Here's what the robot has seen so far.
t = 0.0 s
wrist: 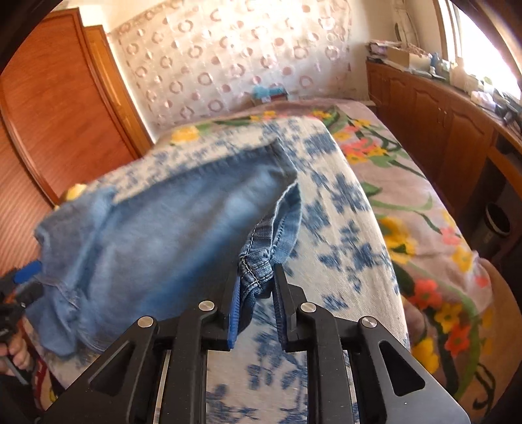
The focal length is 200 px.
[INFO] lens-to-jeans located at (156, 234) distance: 7.9 inches.
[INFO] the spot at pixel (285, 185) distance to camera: 8.3 inches.
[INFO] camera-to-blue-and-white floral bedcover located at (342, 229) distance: 6.4 inches.
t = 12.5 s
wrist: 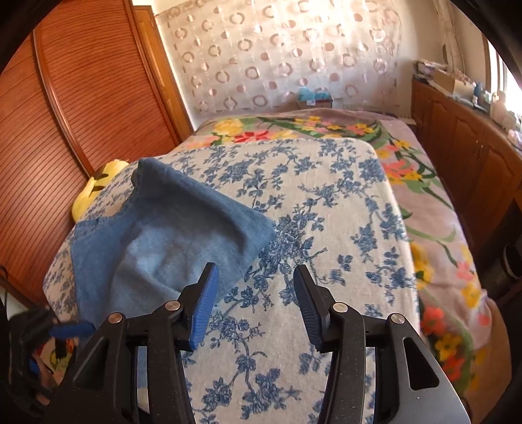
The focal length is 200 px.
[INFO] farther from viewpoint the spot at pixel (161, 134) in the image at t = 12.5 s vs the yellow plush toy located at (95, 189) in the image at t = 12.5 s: The spot at pixel (161, 134) in the image at t = 12.5 s.
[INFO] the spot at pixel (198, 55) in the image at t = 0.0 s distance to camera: 55.1 inches.
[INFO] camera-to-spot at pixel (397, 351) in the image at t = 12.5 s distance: 1.7 inches.
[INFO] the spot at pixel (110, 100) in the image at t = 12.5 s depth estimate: 29.2 inches.
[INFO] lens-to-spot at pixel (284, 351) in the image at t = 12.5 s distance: 5.5 inches.
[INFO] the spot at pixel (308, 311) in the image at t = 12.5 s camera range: 3.2 inches.
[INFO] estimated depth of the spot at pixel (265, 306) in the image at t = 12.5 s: 6.8 inches.
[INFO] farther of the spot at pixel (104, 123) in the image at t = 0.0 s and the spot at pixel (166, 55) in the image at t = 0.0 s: The spot at pixel (166, 55) in the image at t = 0.0 s.
